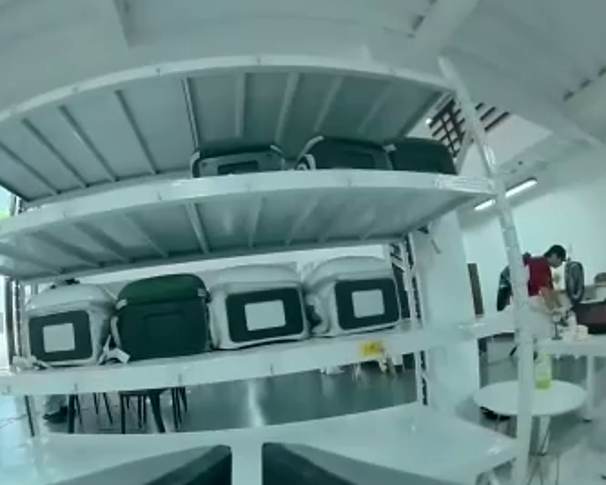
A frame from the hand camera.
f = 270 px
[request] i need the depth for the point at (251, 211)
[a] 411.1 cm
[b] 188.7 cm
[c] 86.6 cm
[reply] [c] 86.6 cm
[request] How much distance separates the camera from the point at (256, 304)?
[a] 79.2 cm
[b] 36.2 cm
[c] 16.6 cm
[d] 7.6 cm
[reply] [a] 79.2 cm
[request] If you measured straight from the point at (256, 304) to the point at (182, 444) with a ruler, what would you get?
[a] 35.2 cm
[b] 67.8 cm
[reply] [b] 67.8 cm
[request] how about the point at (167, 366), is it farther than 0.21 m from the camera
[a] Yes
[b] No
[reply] [a] Yes
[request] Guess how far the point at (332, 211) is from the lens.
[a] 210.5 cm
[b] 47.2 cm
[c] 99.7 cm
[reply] [c] 99.7 cm
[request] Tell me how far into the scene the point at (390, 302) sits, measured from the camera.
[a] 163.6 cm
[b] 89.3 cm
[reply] [b] 89.3 cm
